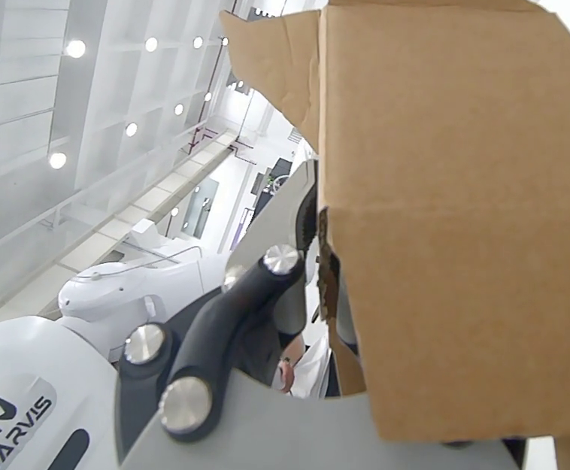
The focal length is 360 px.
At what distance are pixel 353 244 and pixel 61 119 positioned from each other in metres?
5.98

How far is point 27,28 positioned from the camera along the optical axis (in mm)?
3933

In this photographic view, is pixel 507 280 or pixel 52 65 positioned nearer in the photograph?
pixel 507 280

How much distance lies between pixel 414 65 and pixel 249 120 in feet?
23.17

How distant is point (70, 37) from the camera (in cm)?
458.4

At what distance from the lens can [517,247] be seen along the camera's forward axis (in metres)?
0.07

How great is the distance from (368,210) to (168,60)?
6.85 metres

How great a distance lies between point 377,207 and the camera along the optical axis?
0.243 ft

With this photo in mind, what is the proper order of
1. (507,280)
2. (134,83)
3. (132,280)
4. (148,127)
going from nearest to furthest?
(507,280) → (132,280) → (134,83) → (148,127)

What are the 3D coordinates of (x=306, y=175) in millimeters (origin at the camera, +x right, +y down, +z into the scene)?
(6, -19, 113)

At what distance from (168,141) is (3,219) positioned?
2.93 meters

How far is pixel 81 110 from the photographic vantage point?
4876 millimetres

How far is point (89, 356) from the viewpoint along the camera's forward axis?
47.1 cm

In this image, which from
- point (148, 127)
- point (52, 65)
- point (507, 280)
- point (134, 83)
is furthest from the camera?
point (148, 127)

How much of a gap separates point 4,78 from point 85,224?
2437mm

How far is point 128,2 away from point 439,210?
234.97 inches

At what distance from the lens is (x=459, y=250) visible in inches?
2.68

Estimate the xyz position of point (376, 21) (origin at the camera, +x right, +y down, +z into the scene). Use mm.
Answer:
(29, -70, 104)

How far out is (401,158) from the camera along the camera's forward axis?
78mm

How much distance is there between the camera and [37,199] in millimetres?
5082

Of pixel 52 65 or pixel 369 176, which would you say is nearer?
pixel 369 176

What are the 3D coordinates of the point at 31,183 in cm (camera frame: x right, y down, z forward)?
(-326.4, -67.5, 489.5)

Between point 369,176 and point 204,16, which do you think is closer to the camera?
point 369,176
